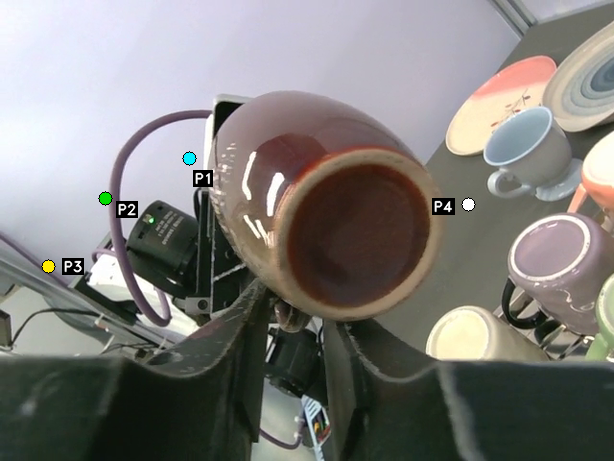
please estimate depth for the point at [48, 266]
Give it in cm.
74.3
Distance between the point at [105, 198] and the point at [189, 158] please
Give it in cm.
18.2
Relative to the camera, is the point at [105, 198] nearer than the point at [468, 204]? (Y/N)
N.
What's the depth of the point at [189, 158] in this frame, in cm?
73.2
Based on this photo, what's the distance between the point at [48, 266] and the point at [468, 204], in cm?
79.8
